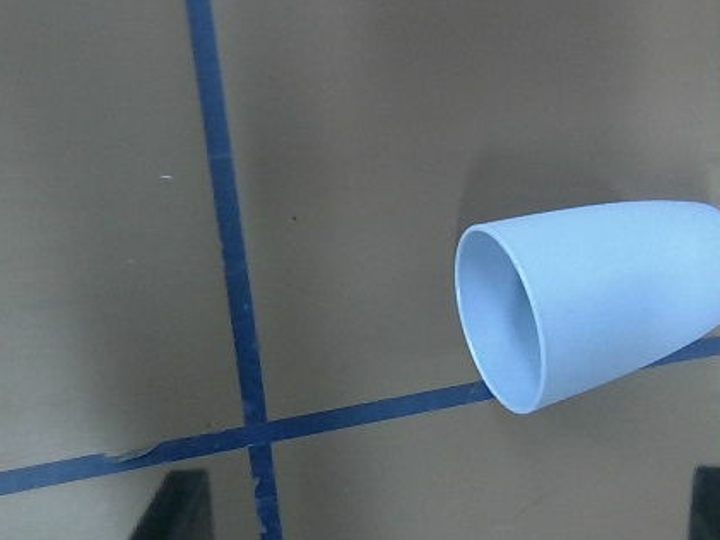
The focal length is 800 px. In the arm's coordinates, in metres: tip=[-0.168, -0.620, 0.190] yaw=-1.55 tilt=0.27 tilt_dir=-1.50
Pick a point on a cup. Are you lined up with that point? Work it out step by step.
Cup: at (580, 296)
Going straight down, the gripper lands at: (308, 301)
Offset right in the image ≈ 0.087 m
Offset up in the image ≈ 0.011 m
Image right, in the arm's axes = (cos(yaw), sin(yaw)) = (cos(-1.55), sin(-1.55)) = (0.021, -1.000)
Image up, in the arm's axes = (-sin(yaw), cos(yaw)) = (1.000, 0.021)
Move = offset right × image right + offset up × image up = 0.087 × (0.021, -1.000) + 0.011 × (1.000, 0.021) = (0.013, -0.087) m
Target = tip + move = (-0.168, -0.620) + (0.013, -0.087) = (-0.155, -0.707) m
Length of the move = √(0.013² + (-0.087)²) = 0.088 m
Lined up (within 0.02 m)? 0.088 ≥ 0.02, so no
